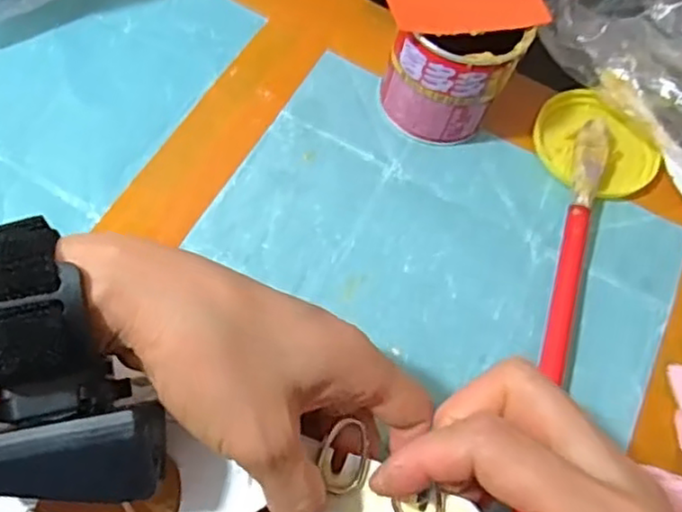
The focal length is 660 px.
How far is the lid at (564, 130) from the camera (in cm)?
37.0
